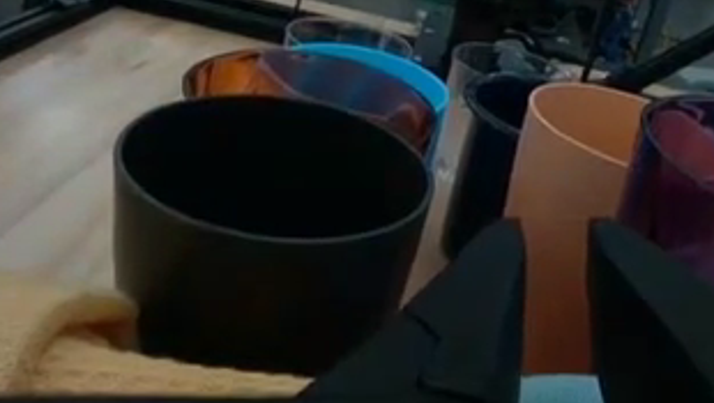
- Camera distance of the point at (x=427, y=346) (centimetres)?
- 6.8 centimetres
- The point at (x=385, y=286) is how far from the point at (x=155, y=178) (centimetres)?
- 6.7 centimetres
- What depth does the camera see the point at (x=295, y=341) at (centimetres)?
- 18.5 centimetres
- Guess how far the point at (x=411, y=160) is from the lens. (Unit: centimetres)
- 21.0 centimetres
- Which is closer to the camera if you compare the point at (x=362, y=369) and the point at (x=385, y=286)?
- the point at (x=362, y=369)
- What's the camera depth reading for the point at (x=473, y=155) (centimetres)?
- 36.8 centimetres
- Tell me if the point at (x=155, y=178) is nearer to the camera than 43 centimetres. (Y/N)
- Y
